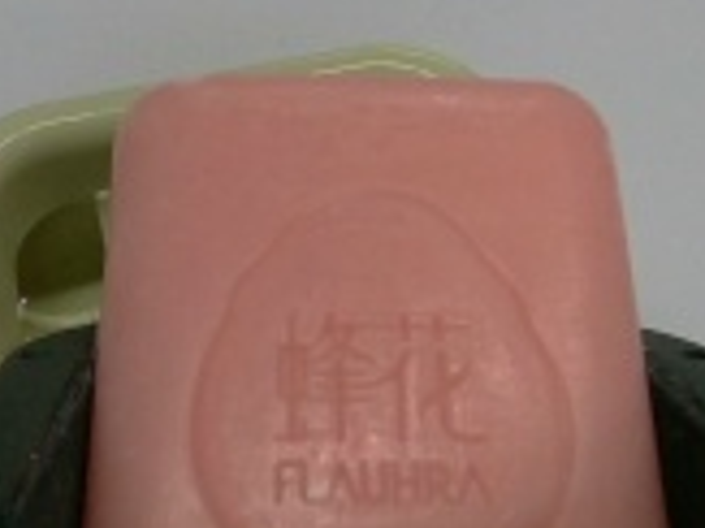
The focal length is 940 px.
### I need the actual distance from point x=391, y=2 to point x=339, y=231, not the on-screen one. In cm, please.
12.4 cm

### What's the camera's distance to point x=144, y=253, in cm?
7.7 cm

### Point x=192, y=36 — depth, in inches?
7.1 in

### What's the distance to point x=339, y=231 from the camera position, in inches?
3.1 in

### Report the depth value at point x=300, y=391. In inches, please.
2.8 in

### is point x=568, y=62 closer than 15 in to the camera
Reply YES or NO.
YES

